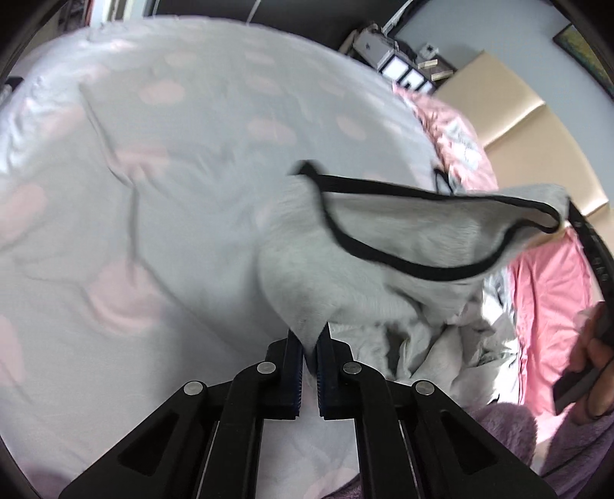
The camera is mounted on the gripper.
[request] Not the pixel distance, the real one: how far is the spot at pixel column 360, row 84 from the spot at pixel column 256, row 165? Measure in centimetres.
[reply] 55.8
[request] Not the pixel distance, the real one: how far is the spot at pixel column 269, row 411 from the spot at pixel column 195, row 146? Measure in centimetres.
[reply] 26.8
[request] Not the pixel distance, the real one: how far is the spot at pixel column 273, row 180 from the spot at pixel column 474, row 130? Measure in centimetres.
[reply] 101.0
